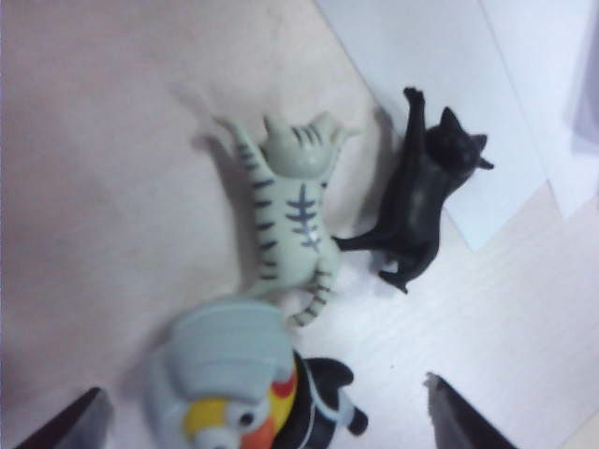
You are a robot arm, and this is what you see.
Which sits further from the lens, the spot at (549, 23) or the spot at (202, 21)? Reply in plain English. The spot at (549, 23).
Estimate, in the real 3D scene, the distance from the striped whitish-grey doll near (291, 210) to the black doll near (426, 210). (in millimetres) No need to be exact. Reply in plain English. It comes to 41 millimetres.
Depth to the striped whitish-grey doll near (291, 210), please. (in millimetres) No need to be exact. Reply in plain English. The camera is 112 millimetres from the striped whitish-grey doll near (291, 210).
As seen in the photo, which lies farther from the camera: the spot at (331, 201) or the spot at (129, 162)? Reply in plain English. The spot at (331, 201) is deeper.
